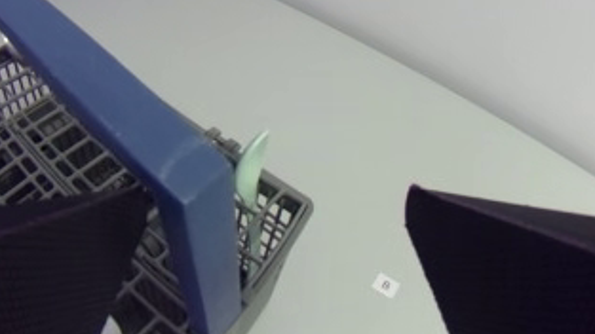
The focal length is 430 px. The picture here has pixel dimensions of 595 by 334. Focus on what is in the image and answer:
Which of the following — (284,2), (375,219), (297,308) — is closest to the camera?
(297,308)

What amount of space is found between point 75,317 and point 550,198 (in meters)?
0.442

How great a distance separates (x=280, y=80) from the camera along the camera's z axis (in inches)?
17.30

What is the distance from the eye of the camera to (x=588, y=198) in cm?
39.9

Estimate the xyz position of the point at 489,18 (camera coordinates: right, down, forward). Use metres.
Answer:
(0.210, -0.153, 0.415)

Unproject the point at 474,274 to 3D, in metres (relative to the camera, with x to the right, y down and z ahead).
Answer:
(0.033, 0.022, 0.076)

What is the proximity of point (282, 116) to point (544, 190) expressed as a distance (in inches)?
11.07

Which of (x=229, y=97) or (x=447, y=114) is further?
(x=447, y=114)

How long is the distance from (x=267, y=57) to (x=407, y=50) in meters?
0.173

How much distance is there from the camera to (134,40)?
0.439 meters

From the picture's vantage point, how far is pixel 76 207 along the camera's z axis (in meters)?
0.070

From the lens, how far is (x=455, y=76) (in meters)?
0.482

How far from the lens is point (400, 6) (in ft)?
1.531

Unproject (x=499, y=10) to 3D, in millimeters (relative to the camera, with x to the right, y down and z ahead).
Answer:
(218, -158, 403)

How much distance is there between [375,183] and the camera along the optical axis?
1.225 ft

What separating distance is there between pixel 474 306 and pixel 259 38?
17.52 inches

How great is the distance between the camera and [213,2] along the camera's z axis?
0.515m

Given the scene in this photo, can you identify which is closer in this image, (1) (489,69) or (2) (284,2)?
(1) (489,69)

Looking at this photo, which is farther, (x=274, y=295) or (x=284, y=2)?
(x=284, y=2)

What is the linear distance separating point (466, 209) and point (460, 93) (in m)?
0.454

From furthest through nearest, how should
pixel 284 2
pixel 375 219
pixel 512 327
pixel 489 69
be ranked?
1. pixel 284 2
2. pixel 489 69
3. pixel 375 219
4. pixel 512 327

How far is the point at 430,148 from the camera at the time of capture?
41.2 cm

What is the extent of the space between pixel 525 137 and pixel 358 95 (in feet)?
0.667
